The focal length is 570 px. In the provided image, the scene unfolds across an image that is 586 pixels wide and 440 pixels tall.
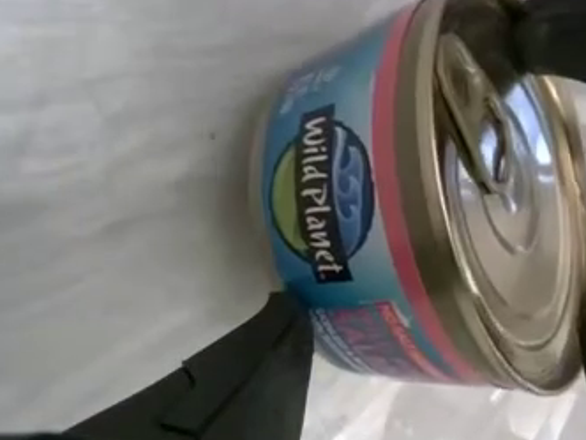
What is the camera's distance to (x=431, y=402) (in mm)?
182

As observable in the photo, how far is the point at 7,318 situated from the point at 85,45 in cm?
4.8

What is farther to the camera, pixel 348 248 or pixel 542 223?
pixel 542 223

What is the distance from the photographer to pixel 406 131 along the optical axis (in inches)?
3.53

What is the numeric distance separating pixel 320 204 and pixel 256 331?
0.025 metres

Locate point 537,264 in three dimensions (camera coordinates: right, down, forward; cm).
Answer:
(5.2, 0.9, 11.5)

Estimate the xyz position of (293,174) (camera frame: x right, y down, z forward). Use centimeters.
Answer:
(0.1, -0.8, 10.7)

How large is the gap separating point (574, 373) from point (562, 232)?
0.106 feet

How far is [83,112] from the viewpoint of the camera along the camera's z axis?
107mm

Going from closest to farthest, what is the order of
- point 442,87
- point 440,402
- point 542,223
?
1. point 442,87
2. point 542,223
3. point 440,402

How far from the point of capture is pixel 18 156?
0.101 meters

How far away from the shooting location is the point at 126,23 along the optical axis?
0.111 metres

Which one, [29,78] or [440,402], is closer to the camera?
[29,78]

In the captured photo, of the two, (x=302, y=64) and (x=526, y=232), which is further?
(x=302, y=64)

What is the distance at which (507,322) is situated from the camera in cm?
10.0

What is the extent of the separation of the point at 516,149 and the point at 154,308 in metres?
0.082

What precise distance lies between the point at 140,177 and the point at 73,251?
18 mm

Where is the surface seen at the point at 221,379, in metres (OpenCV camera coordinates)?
(-0.009, 0.020, 0.073)

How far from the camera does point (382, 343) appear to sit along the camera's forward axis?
103mm

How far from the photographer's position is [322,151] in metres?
0.102

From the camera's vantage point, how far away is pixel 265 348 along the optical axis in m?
0.082

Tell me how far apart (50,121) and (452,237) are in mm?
70

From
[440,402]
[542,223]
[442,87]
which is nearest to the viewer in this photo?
[442,87]
